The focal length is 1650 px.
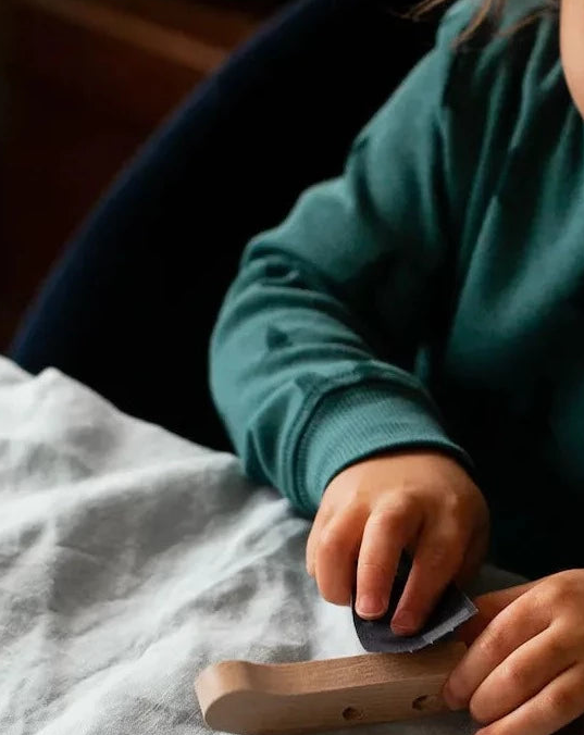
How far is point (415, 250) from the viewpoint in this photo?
0.90m

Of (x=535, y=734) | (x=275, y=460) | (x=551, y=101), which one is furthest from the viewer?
(x=551, y=101)

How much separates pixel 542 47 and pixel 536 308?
140 millimetres

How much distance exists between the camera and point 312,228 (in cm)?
88

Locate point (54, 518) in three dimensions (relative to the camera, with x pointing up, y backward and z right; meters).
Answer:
(-0.06, -0.68, -0.10)

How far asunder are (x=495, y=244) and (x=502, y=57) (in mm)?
101

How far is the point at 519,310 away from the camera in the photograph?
0.89m

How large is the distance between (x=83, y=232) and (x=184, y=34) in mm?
584

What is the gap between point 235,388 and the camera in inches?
32.4

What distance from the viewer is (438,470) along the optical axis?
28.1 inches

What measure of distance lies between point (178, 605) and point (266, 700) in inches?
3.2

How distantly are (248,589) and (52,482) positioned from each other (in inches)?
4.0

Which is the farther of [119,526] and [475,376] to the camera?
[475,376]

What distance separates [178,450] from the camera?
2.44 feet

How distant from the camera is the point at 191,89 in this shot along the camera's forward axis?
151 centimetres

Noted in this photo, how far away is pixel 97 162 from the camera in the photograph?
5.63ft

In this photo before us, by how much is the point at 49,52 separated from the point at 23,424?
98cm

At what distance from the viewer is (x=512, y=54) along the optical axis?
34.9 inches

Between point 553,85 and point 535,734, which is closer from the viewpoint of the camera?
point 535,734

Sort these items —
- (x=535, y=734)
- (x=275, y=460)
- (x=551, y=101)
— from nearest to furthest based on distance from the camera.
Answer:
(x=535, y=734), (x=275, y=460), (x=551, y=101)

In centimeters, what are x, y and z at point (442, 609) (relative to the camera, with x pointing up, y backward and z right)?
(-9, -65, 6)

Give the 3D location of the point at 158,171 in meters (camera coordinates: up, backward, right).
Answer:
(0.12, -0.97, -0.08)
